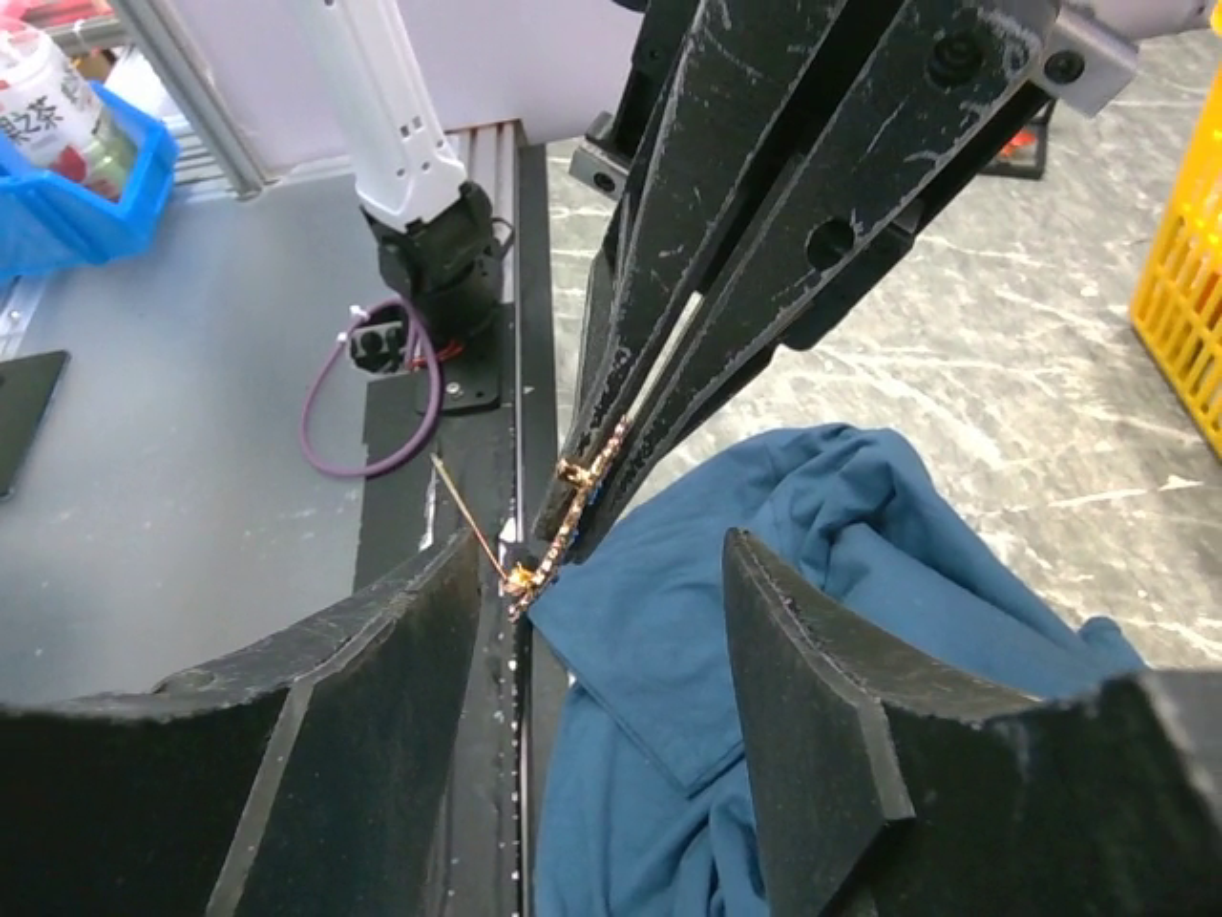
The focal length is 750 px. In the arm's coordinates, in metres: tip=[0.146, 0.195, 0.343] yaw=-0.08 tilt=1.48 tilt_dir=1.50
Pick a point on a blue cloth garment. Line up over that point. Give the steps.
Blue cloth garment: at (646, 831)
Going straight down, the gripper lands at: (598, 547)
Offset right in the image ≈ -0.029 m, after correcting for the viewing angle (in raw pixels, the point is right of the landing spot)
Offset up in the image ≈ -0.007 m
Image right, in the arm's axes = (cos(yaw), sin(yaw)) = (cos(-0.08), sin(-0.08)) = (0.997, -0.080)
Image up, in the arm's axes = (-sin(yaw), cos(yaw)) = (0.080, 0.997)
Move = offset right × image right + offset up × image up = -0.029 × (0.997, -0.080) + (-0.007) × (0.080, 0.997) = (-0.029, -0.005) m
New position = tip + move = (0.146, 0.195) + (-0.029, -0.005) = (0.117, 0.190) m
Length of the move = √((-0.029)² + (-0.005)²) = 0.029 m
Already lined up (within 0.02 m)? 0.029 ≥ 0.02, so no
